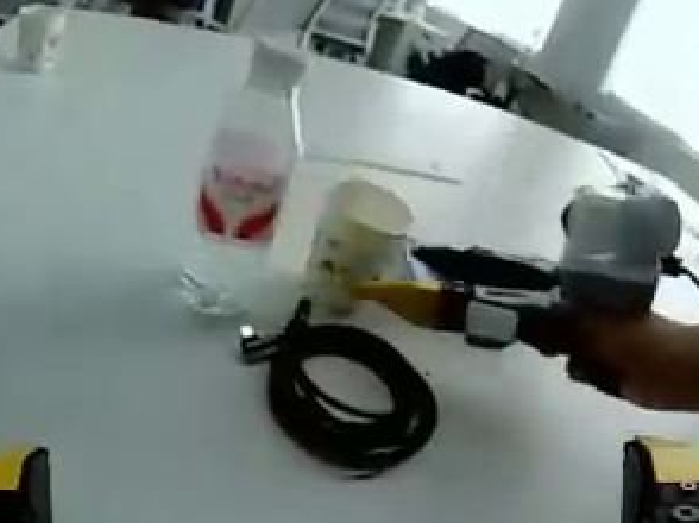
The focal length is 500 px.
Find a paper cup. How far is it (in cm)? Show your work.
Pixel: (364, 222)
Endpoints: (317, 233), (389, 264)
Size in pixels = √((389 - 317)² + (264 - 233)²) = 78 px
True size ≈ 5.5 cm
Depth = focal length · true size / size in pixels = 500 · 5.5 / 78 = 35.3 cm
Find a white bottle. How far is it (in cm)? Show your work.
Pixel: (255, 146)
Endpoints: (205, 169), (285, 192)
Size in pixels = √((285 - 205)² + (192 - 169)²) = 83 px
True size ≈ 4.8 cm
Depth = focal length · true size / size in pixels = 500 · 4.8 / 83 = 28.9 cm
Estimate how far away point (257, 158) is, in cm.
27.5
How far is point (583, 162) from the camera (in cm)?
121.1
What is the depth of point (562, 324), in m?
0.28
